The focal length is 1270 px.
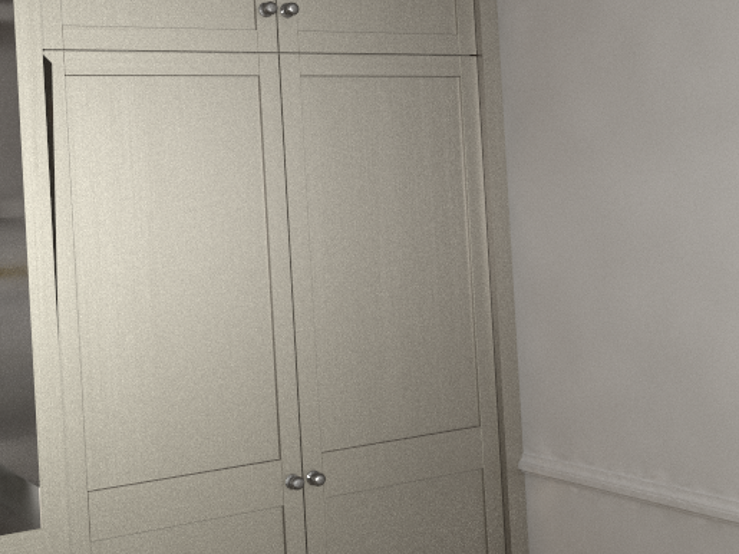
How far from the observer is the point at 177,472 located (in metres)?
2.40

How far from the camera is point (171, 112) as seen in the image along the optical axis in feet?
7.80

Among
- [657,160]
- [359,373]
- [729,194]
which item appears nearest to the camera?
[729,194]

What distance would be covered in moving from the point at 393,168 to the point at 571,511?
0.79 metres

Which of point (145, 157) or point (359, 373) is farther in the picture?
point (359, 373)

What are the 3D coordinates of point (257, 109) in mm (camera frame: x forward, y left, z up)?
(2469, 219, 327)

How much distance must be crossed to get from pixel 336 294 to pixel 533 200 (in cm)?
47

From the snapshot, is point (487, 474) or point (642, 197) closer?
point (642, 197)

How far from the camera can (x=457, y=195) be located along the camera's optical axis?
2.72 m

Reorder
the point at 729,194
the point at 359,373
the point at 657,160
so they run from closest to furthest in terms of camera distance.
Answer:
the point at 729,194
the point at 657,160
the point at 359,373

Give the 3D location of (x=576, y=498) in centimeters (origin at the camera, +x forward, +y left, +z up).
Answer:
(264, -42, -45)

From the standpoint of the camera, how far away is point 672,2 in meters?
2.28

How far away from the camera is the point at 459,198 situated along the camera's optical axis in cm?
272

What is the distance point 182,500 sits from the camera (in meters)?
2.40

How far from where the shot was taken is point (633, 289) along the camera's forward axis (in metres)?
2.44

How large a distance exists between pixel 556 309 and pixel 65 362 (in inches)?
39.4

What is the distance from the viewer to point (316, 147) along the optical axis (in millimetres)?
2537

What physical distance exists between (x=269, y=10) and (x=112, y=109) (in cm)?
37

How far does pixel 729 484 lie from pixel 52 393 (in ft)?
3.94

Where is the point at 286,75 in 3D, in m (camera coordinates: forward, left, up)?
(2.49, 0.16, 0.40)

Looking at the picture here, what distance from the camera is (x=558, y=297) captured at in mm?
2631

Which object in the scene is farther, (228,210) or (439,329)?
(439,329)

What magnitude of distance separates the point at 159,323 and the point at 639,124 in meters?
0.97
